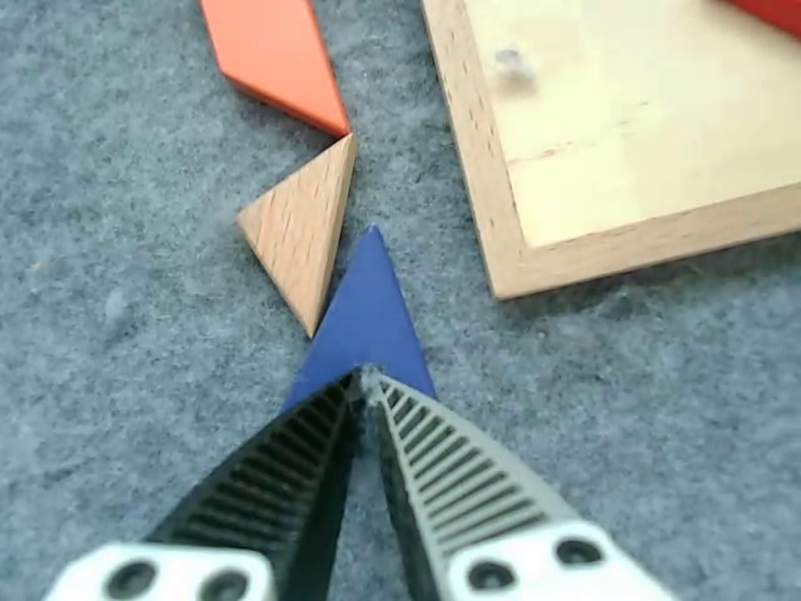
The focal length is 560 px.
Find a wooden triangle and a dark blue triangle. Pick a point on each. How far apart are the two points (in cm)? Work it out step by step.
Wooden triangle: pixel (299, 239), depth ≈ 13.1 cm
Dark blue triangle: pixel (366, 318), depth ≈ 12.7 cm
Gap in the image plane ≈ 2.4 cm
Depth gap = 13.1 - 12.7 = 0.4 cm
Straight-line distance = sqrt(gap in the image plane^2 + depth gap^2) = sqrt(2.4^2 + 0.4^2) = 2.4 cm
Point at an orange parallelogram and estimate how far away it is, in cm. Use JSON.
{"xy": [270, 51], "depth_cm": 13.4}
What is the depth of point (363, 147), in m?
0.14
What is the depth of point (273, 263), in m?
0.13
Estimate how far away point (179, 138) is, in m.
0.15
